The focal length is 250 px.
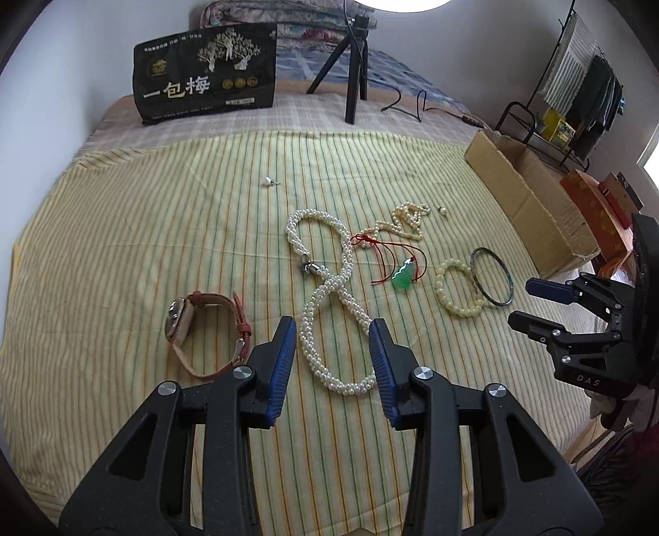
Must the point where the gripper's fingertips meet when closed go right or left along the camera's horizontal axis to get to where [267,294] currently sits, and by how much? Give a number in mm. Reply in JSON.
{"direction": "left", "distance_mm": 46}

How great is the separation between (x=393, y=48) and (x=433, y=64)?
0.331 m

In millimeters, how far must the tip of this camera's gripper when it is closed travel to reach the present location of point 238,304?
65

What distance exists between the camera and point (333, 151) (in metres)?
0.296

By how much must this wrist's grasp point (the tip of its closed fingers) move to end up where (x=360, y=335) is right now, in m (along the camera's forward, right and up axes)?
(0.047, 0.022, -0.020)

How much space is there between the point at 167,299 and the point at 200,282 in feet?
0.100

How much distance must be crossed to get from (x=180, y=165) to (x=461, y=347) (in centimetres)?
33.9

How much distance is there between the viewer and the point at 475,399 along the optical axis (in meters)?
0.065

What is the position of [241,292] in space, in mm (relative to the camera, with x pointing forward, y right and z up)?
(177, -65, -23)

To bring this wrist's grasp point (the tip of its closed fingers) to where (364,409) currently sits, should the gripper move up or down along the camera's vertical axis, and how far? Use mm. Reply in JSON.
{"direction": "down", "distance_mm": 65}

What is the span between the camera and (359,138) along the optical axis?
327 millimetres

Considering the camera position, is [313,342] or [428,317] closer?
[313,342]

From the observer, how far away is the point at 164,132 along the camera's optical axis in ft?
0.907

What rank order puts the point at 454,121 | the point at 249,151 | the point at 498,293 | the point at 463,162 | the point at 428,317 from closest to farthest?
1. the point at 428,317
2. the point at 498,293
3. the point at 249,151
4. the point at 463,162
5. the point at 454,121

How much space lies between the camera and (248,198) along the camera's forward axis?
9.01 inches

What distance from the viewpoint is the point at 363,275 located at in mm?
206

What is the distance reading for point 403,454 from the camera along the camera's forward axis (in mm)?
131

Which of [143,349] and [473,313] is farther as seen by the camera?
[473,313]

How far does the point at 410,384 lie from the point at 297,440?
0.338 ft

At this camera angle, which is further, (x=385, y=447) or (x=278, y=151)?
(x=278, y=151)

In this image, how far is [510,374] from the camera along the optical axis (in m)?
0.173

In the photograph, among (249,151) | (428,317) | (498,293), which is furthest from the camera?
(249,151)

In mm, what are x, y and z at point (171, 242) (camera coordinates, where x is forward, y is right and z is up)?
(185, -135, 15)

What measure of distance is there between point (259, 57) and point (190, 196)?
0.262 metres

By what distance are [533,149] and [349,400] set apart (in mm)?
2655

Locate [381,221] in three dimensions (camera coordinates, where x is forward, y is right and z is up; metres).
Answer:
(0.236, 0.049, 0.037)

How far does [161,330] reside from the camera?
146 mm
